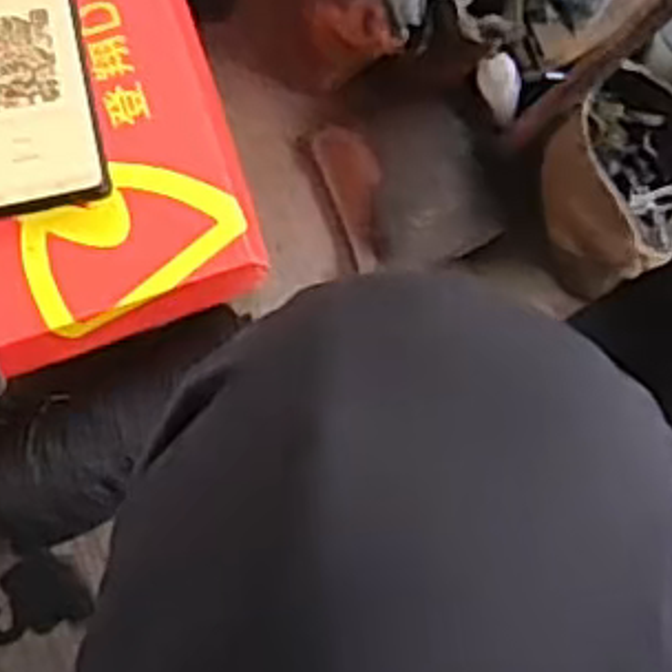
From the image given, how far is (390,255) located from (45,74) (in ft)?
0.718

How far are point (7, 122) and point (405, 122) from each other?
219 mm

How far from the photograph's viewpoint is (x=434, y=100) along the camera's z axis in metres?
0.691

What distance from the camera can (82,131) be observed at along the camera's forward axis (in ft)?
1.969

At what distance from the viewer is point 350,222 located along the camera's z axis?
0.717m

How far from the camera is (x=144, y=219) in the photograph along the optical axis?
0.610 meters

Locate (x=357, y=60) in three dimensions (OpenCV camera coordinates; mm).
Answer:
(11, -148, 668)

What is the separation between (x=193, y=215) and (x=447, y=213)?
0.162 metres

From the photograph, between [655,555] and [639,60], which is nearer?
[655,555]

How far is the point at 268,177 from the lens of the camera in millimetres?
731

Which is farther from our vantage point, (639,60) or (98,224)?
(639,60)

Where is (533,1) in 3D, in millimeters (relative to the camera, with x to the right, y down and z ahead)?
(106, -179, 659)

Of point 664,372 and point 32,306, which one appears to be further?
point 664,372

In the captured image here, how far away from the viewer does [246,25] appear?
0.732m

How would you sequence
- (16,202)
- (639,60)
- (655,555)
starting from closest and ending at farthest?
(655,555) → (16,202) → (639,60)

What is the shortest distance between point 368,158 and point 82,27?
0.583ft

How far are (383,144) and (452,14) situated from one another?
3.86 inches

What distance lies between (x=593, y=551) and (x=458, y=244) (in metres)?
0.407

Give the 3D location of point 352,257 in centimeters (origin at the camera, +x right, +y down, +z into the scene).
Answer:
(1.0, -4.5, 71.8)

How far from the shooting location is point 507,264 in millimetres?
714

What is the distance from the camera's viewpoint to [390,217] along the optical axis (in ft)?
2.330

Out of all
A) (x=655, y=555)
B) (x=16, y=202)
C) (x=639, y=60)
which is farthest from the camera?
(x=639, y=60)

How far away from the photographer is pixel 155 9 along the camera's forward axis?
2.035 feet
